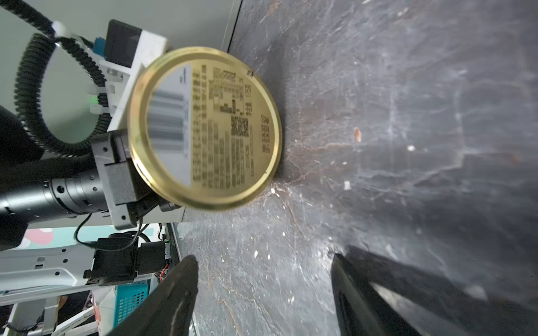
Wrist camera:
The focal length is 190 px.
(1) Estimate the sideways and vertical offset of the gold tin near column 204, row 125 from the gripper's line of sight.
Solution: Left by 1.4 inches, then up by 2.1 inches
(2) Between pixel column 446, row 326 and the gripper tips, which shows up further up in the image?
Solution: The gripper tips
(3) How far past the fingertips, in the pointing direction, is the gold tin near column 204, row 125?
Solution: 2.2 inches
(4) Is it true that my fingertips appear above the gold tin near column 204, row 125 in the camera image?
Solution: No
